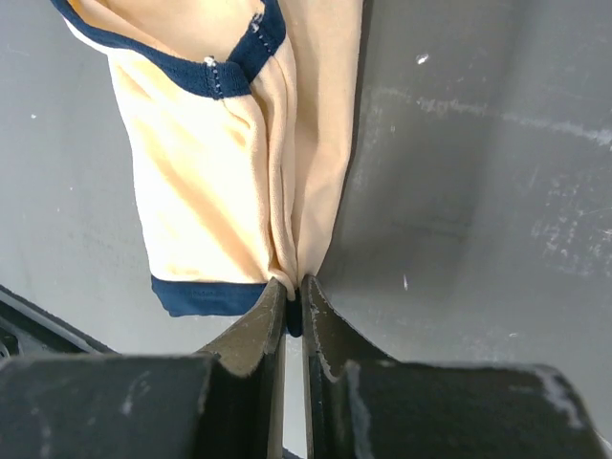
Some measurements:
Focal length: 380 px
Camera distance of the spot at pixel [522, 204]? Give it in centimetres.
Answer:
It's roughly 10.7 centimetres from the lens.
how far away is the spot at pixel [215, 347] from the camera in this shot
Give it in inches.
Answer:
Approximately 3.1 inches.
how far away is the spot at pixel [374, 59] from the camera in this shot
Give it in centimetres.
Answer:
Somewhere near 11.1 centimetres.
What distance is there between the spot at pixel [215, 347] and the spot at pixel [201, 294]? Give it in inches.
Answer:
Roughly 2.8 inches in a straight line.
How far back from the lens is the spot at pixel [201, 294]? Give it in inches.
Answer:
I'd say 5.8 inches.
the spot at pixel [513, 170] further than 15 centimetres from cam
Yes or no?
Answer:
No.
